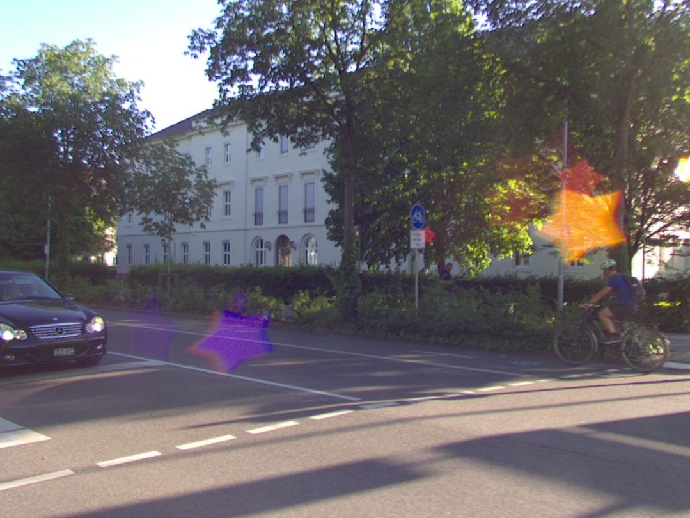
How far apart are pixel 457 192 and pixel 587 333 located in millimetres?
14274

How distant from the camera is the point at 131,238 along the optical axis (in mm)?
62101

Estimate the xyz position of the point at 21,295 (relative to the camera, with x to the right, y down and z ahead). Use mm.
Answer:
(-5197, 563, 10086)

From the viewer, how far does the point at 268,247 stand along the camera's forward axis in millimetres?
48877

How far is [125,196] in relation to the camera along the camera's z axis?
2693 centimetres

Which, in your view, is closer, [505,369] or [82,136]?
[505,369]

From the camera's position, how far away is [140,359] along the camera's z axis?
9734mm

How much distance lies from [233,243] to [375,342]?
127 feet

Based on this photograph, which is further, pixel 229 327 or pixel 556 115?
pixel 229 327

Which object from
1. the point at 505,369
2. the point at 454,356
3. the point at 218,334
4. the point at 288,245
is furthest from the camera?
the point at 288,245

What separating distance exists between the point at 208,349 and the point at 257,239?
38.8 meters

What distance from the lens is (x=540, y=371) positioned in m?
9.82

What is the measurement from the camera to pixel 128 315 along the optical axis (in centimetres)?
2166

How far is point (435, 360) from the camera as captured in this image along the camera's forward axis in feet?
36.0

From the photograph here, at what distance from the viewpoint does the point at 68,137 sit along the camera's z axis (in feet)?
93.5

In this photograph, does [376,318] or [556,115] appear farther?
[376,318]

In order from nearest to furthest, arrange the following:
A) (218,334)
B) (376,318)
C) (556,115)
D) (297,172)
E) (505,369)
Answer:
(505,369) < (556,115) < (218,334) < (376,318) < (297,172)

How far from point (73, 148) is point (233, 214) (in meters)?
26.7

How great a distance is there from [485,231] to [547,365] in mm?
13985

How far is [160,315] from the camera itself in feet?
69.7

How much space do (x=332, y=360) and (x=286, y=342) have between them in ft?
9.80

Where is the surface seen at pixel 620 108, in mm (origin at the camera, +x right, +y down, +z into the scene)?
(5952, -3167, 13997)

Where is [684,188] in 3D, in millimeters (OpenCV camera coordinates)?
(9248, -1870, 17681)
